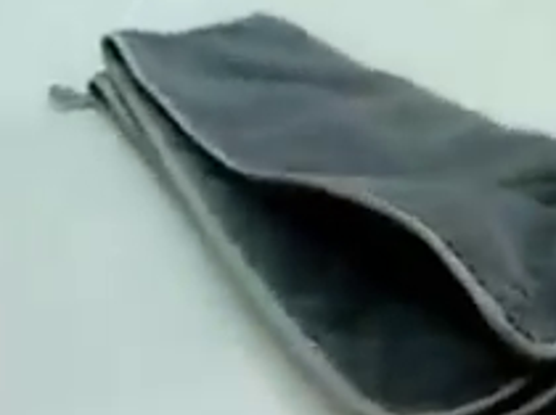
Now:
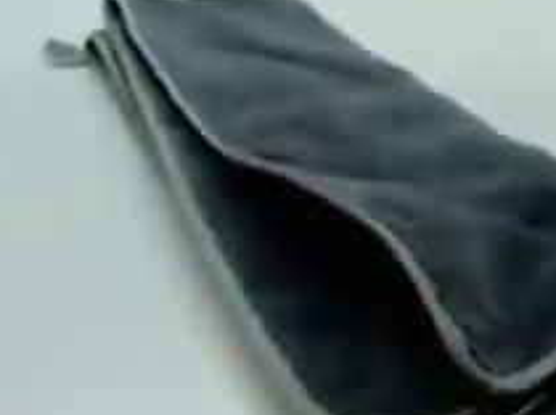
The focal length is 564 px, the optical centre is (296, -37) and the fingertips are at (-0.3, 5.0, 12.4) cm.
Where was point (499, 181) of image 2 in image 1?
[512, 167]
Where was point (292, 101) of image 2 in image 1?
[300, 117]
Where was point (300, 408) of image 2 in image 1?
[344, 400]
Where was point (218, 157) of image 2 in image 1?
[235, 176]
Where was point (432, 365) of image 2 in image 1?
[474, 341]
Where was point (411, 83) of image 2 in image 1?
[412, 89]
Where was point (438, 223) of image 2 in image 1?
[460, 209]
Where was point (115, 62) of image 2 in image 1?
[119, 100]
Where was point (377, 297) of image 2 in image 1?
[410, 284]
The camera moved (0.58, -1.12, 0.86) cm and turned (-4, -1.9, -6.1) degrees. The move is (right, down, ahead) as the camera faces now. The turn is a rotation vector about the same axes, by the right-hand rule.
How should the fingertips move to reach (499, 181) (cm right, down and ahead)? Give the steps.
Same point in image 1: (512, 167)
Lens distortion: large, but it has little effect on this depth
Without the rotation = (512, 167) rotated by (4, 1.9, 6.1) degrees = (508, 148)
Disparity in y = 148 - 181 = -33 px
Pixels from centre = 148 - (-37) = 185 px
Depth = (focal length * move down - pixels from centre * move ahead) / disparity = (564 * (-1.12) - 185 * 0.86) / (-33) = (-631.68 - 159.1) / (-33) = -790.78 / (-33) = 24.0 cm
Right of the camera ~ 9.6 cm
Down from the camera ~ 10.3 cm
From the fingertips = (right, down, depth) - fingertips = (9.6, 10.3, 24.0) - (-0.3, 5.0, 12.4) = (9.9, 5.3, 11.6) cm
Between the fingers? no
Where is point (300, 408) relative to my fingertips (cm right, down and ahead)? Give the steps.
Same point in image 1: (344, 400)
Lens distortion: too large to triangulate
Depth ~ 13.6 cm
Right of the camera ~ 0.1 cm
Down from the camera ~ 14.0 cm
From the fingertips = (right, down, depth) - fingertips = (0.1, 14.0, 13.6) - (-0.3, 5.0, 12.4) = (0.4, 9.0, 1.2) cm
Between the fingers? no
